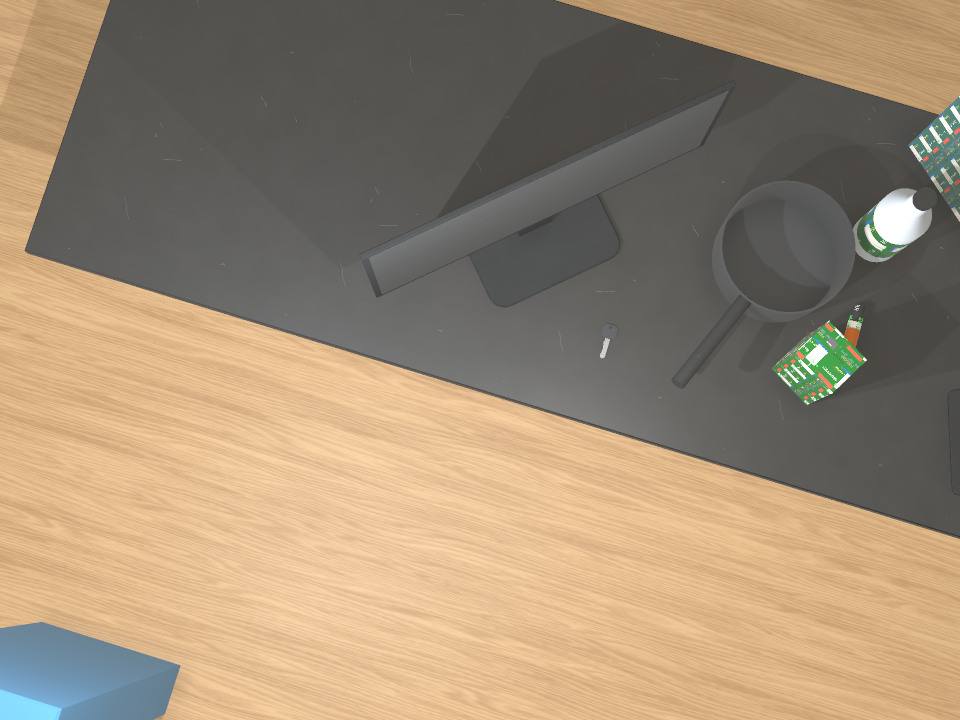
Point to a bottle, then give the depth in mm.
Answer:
[894, 223], 2455 mm

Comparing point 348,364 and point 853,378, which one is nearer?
point 853,378

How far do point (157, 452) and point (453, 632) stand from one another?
2.207ft

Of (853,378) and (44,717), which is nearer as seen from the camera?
(44,717)

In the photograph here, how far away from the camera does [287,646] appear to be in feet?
10.889

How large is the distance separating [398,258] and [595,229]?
452 mm

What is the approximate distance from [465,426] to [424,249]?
1070 millimetres

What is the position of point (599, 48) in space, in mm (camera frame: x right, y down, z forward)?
(187, -487, 2698)

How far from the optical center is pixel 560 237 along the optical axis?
8.706 ft

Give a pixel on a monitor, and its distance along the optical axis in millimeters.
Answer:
(533, 207), 2408 millimeters

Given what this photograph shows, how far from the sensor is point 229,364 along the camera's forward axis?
11.090 feet

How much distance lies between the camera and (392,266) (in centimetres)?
234.7

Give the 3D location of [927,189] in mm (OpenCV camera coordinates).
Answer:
(613, -234, 2366)

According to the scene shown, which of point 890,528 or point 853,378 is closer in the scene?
point 853,378

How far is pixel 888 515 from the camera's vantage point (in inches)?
103.06

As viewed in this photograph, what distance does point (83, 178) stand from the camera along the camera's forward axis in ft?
8.771

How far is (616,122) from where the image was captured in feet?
8.807

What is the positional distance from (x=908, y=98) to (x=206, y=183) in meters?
1.512

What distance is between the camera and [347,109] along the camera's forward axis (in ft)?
8.813
